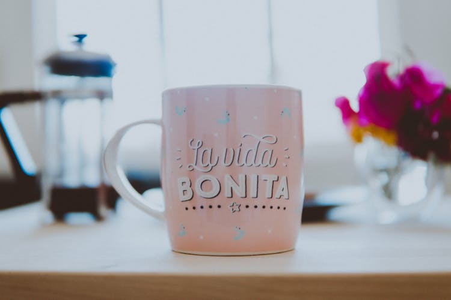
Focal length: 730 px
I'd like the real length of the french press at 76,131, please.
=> About 7.0 inches.
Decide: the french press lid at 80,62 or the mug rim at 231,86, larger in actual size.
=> The mug rim.
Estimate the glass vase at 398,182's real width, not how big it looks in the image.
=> About 3.7 inches.
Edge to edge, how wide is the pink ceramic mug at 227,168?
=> About 4.4 inches.
